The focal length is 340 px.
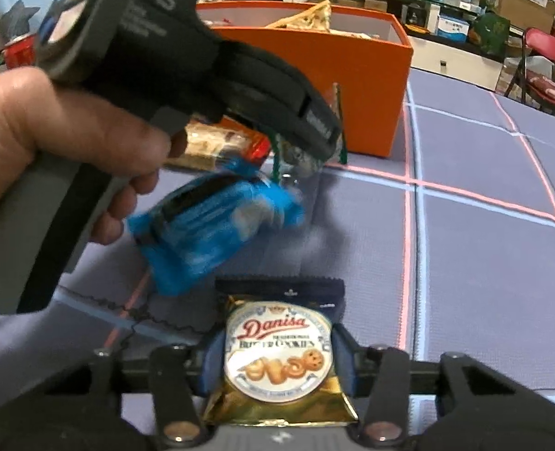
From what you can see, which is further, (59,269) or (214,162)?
(214,162)

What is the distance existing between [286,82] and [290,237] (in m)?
0.120

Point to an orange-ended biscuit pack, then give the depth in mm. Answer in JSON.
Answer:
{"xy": [218, 144], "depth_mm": 255}

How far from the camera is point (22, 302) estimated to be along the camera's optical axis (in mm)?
109

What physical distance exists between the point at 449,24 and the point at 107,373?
1.664 meters

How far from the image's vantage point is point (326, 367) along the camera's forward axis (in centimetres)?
11.2

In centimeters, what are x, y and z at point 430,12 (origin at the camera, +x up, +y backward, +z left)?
(96.9, -121.1, -67.0)

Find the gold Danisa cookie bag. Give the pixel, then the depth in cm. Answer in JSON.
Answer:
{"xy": [278, 356], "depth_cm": 11.4}

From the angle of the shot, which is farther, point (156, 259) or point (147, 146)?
point (156, 259)

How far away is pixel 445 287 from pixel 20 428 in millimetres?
212

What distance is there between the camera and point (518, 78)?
1.072 meters

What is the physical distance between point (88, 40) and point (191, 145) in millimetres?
187

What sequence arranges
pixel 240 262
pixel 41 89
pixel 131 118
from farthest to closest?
pixel 240 262 → pixel 131 118 → pixel 41 89

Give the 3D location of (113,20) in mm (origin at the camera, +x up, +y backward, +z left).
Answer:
(56, -73, 44)

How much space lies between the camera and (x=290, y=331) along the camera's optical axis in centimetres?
12.1

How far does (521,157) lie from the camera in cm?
30.9

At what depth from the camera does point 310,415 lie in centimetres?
10.3

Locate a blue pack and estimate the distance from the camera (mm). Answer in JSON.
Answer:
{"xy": [213, 227], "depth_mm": 184}

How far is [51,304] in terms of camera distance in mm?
177

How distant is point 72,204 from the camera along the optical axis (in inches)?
4.49
